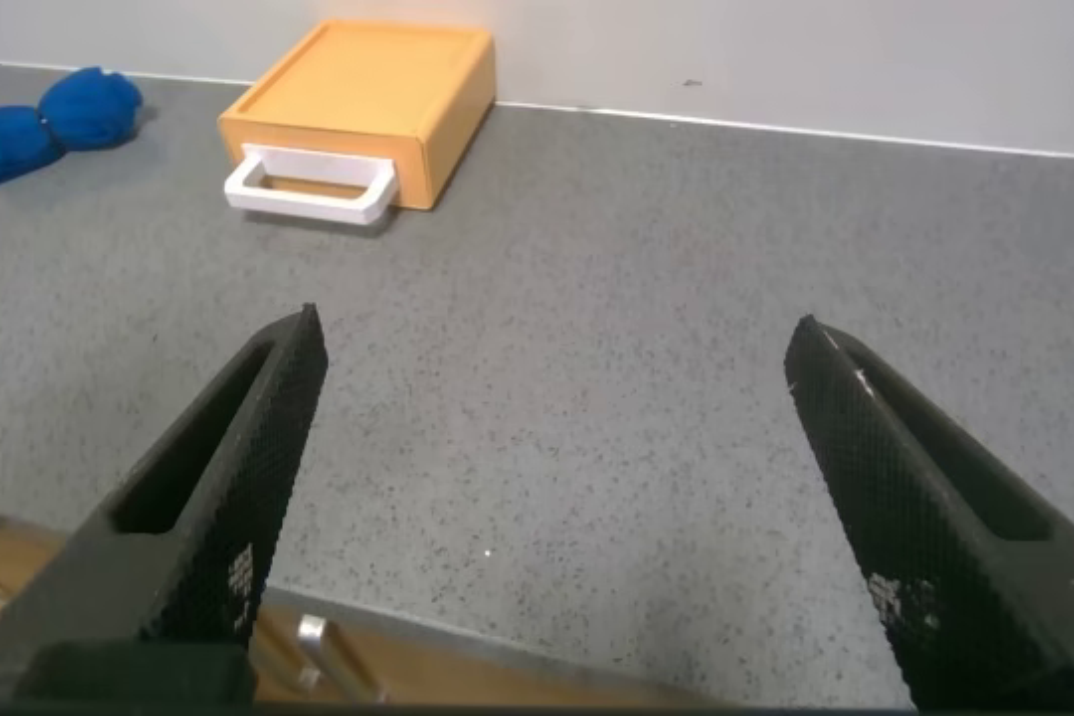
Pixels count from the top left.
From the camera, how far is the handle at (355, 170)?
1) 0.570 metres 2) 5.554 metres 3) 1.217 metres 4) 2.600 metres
1

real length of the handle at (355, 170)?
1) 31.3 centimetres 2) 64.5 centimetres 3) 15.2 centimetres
3

